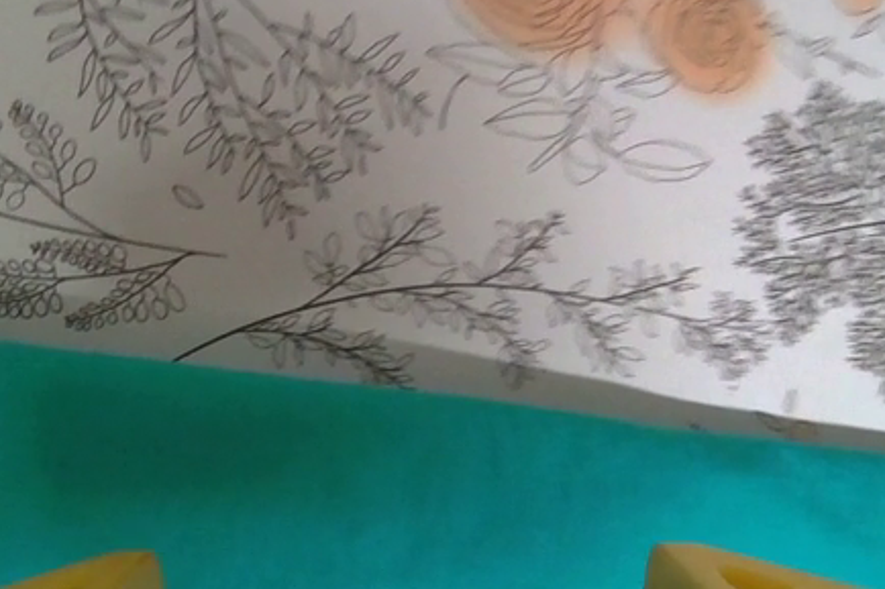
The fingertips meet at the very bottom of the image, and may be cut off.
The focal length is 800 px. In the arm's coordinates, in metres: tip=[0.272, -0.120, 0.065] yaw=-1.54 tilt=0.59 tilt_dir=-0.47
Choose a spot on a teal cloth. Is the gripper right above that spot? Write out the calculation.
Teal cloth: pixel (404, 571)
Spot straight below the gripper: (328, 511)
Gap right in the picture ~ 0.014 m
Gap up in the picture ~ -0.011 m
Picture right, in the arm's axes = (cos(yaw), sin(yaw)) = (cos(-1.54), sin(-1.54)) = (0.031, -1.000)
Picture up, in the arm's axes = (-sin(yaw), cos(yaw)) = (1.000, 0.031)
Move = gap right * picture right + gap up * picture up = 0.014 * (0.031, -1.000) + (-0.011) * (1.000, 0.031) = (-0.011, -0.014) m
Goal = tip + move = (0.272, -0.120) + (-0.011, -0.014) = (0.261, -0.134) m
Length of the move = sqrt((-0.011)**2 + (-0.014)**2) = 0.018 m
Lined up (within 0.02 m)? 0.018 < 0.02, so yes
